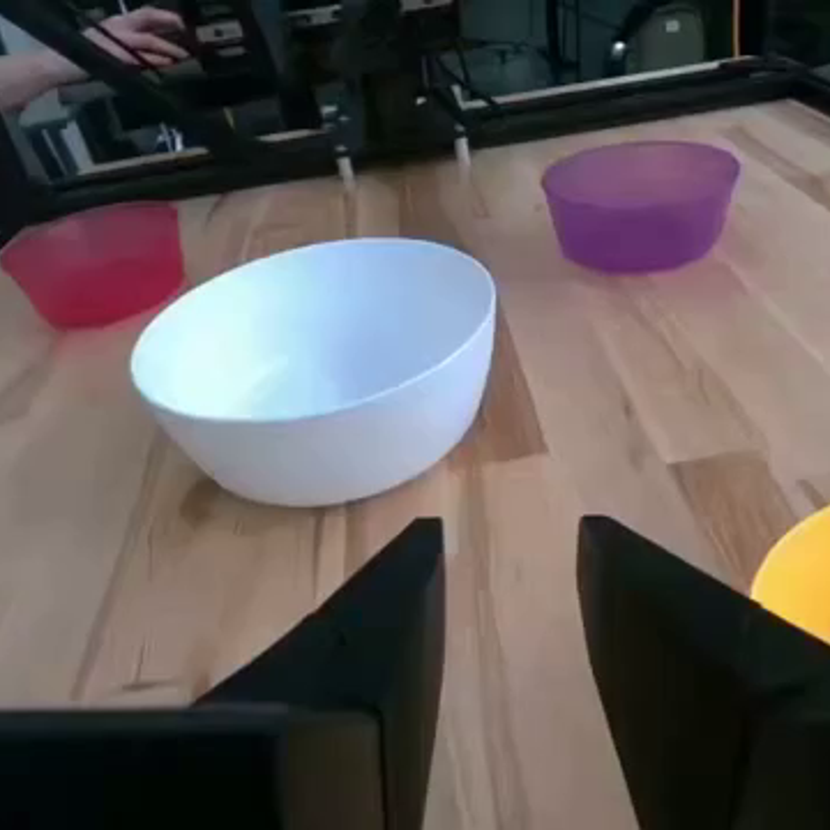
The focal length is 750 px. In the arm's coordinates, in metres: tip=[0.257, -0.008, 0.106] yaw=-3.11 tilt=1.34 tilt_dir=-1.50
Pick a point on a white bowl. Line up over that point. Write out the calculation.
White bowl: at (314, 360)
Going straight down, the gripper lands: below the picture
Error right in the picture ≈ -0.099 m
Error up in the picture ≈ 0.257 m
Picture right, in the arm's axes = (cos(yaw), sin(yaw)) = (cos(-3.11), sin(-3.11)) = (-1.000, -0.032)
Picture up, in the arm's axes = (-sin(yaw), cos(yaw)) = (0.032, -1.000)
Move = error right * picture right + error up * picture up = -0.099 * (-1.000, -0.032) + 0.257 * (0.032, -1.000) = (0.107, -0.254) m
New position = tip + move = (0.257, -0.008) + (0.107, -0.254) = (0.364, -0.262) m
Distance to move = sqrt(0.107^2 + (-0.254)^2) = 0.276 m
Lined up to begin with (within 0.02 m)? 0.276 >= 0.02, so no
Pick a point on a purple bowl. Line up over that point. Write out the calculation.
Purple bowl: at (632, 187)
Going straight down, the gripper lands: below the picture
Error right in the picture ≈ 0.093 m
Error up in the picture ≈ 0.406 m
Picture right, in the arm's axes = (cos(yaw), sin(yaw)) = (cos(-3.11), sin(-3.11)) = (-1.000, -0.032)
Picture up, in the arm's axes = (-sin(yaw), cos(yaw)) = (0.032, -1.000)
Move = error right * picture right + error up * picture up = 0.093 * (-1.000, -0.032) + 0.406 * (0.032, -1.000) = (-0.080, -0.409) m
New position = tip + move = (0.257, -0.008) + (-0.080, -0.409) = (0.177, -0.417) m
Distance to move = sqrt((-0.080)^2 + (-0.409)^2) = 0.417 m
Lined up to begin with (within 0.02 m)? 0.417 >= 0.02, so no
